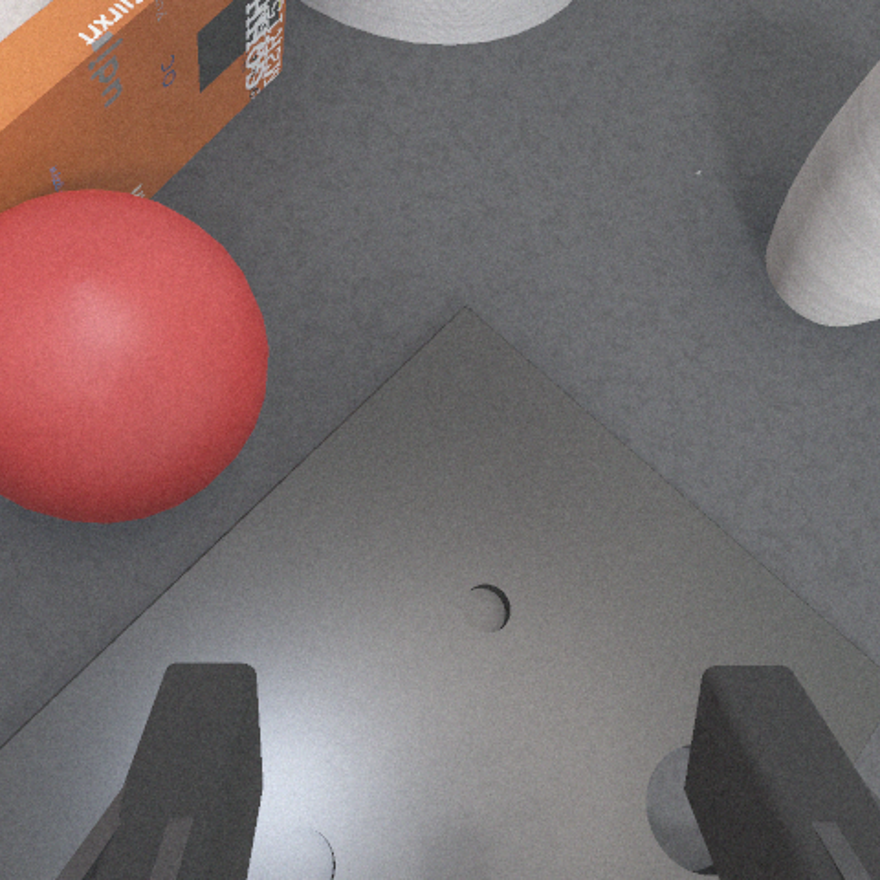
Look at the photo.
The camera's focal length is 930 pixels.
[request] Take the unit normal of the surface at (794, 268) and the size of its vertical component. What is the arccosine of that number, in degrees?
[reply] roughly 76°
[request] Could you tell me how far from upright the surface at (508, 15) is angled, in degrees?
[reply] roughly 0°
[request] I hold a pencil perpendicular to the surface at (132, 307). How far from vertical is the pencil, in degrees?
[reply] roughly 21°
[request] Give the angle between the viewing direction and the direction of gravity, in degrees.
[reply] roughly 24°
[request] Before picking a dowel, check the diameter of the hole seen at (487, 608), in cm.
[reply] roughly 0.9 cm
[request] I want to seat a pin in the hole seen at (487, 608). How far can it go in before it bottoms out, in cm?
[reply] roughly 0.4 cm
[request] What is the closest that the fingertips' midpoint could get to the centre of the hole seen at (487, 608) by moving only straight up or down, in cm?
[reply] roughly 3.2 cm
